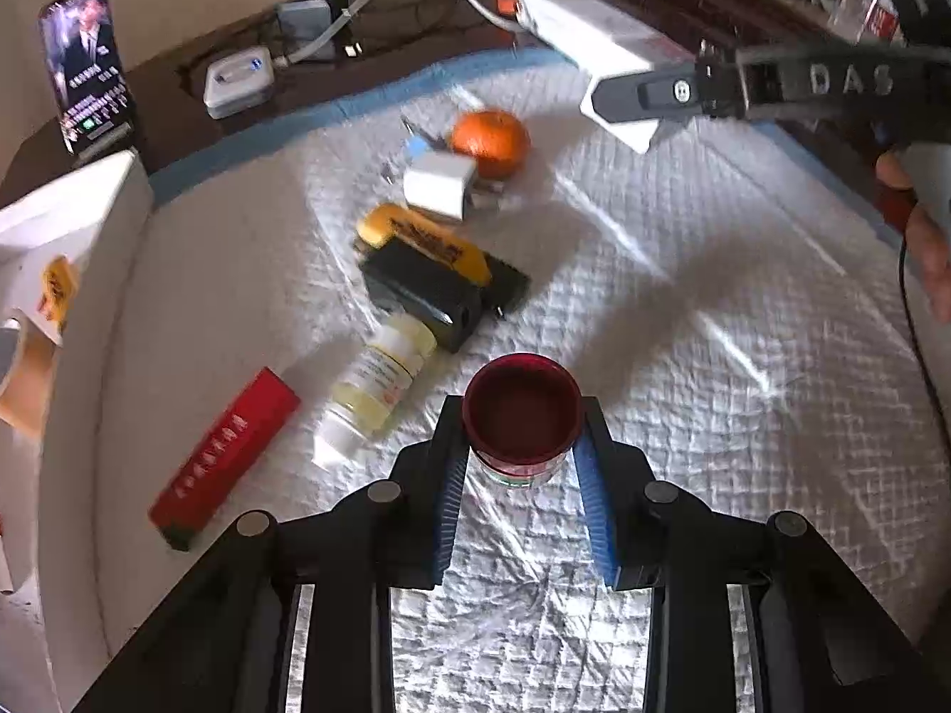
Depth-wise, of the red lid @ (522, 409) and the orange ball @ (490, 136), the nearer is the red lid.
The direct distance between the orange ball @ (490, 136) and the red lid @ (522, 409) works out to 0.149 metres.
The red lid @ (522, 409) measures 0.030 metres across.
